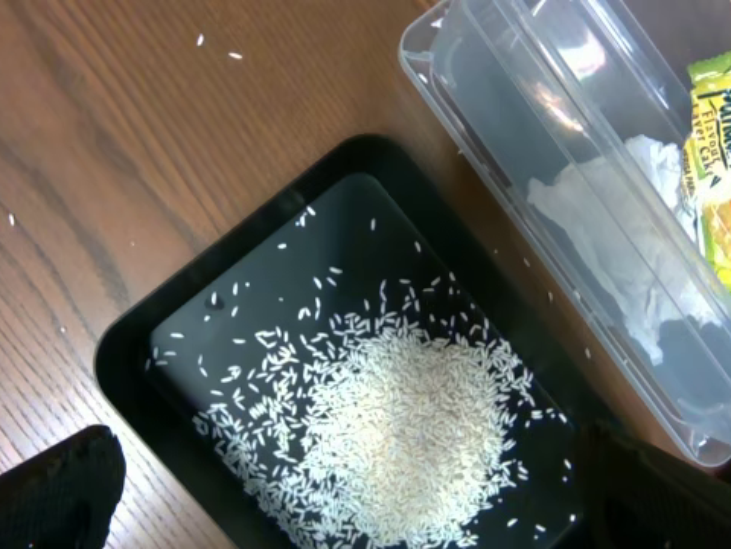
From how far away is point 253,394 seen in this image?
27.0 centimetres

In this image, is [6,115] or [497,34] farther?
[6,115]

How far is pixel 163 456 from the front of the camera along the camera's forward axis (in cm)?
23.5

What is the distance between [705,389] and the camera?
27.3cm

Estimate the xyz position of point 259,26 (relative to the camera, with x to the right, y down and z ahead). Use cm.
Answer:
(-6.1, -14.3, 28.2)

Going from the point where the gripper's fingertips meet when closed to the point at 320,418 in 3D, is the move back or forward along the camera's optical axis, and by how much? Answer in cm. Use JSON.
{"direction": "forward", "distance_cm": 18.1}

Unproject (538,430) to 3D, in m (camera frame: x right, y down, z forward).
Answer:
(0.103, 0.093, 0.299)

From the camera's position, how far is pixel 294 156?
0.928ft

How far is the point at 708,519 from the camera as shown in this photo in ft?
0.209

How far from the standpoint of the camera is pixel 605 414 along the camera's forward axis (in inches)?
12.04

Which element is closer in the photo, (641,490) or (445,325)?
(641,490)

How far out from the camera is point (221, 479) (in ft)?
0.863

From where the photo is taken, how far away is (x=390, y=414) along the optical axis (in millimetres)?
283

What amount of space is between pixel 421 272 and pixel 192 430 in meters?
0.155

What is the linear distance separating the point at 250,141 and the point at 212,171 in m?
0.028

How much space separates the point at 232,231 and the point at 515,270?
16.8 cm

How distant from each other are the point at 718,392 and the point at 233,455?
25.9cm

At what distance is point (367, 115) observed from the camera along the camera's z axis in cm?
29.1

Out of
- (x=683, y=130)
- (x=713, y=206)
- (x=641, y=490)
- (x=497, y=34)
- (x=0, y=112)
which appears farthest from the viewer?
(x=683, y=130)

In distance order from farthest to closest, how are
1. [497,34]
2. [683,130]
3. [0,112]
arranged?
[683,130]
[0,112]
[497,34]

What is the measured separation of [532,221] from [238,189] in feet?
0.570

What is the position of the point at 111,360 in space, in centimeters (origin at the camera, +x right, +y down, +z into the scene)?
(-12.7, 4.3, 24.0)

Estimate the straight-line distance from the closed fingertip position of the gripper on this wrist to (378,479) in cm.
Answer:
20.3

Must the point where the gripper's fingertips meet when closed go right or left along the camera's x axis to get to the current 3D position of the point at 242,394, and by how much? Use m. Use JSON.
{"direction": "left", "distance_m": 0.062}

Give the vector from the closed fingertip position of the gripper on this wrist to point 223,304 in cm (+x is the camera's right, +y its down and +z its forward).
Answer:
(-7.3, -1.8, 17.4)
